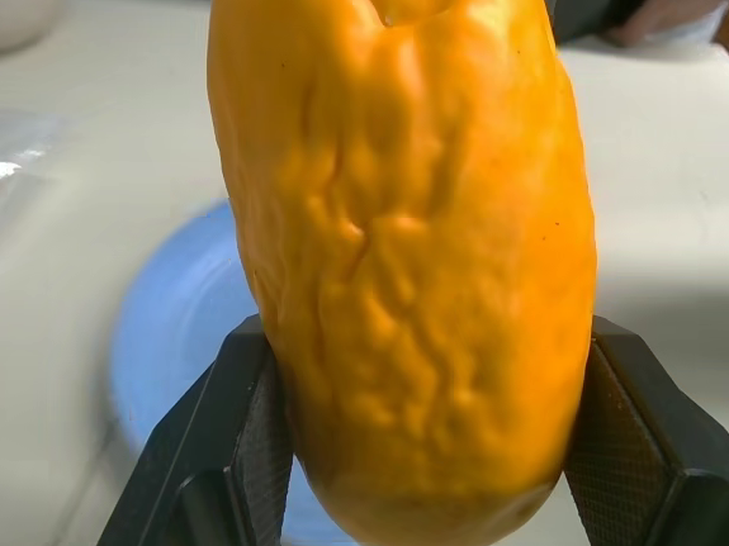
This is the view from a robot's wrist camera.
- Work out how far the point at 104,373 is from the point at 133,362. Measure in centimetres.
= 3.0
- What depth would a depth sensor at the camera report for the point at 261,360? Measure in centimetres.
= 7.2
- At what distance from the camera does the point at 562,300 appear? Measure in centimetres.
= 6.3
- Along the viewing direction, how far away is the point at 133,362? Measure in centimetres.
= 20.9
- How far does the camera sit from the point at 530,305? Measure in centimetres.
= 6.0
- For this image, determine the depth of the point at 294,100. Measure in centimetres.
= 6.0
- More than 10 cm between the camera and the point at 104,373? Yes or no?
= yes
